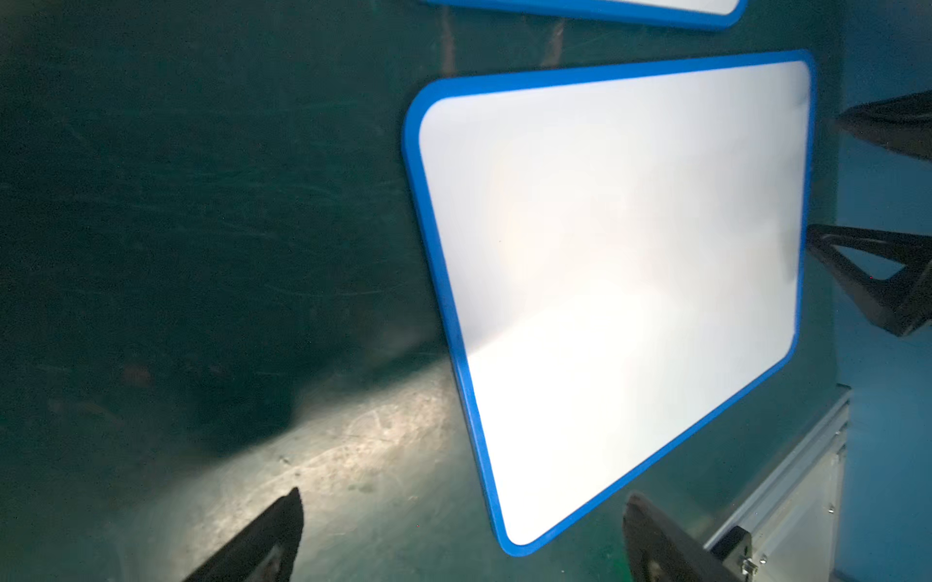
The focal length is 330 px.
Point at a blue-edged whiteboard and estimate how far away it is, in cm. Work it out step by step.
Pixel: (609, 188)
Edge pixels: (604, 66), (637, 474)
Span in pixels = sqrt((637 - 604)^2 + (474 - 66)^2) = 409 px
True span: about 22.3 cm
Depth = focal length * true span / span in pixels = 330 * 22.3 / 409 = 18.0 cm
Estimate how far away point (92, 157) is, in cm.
8.8
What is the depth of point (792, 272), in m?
0.260
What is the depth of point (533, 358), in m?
0.163
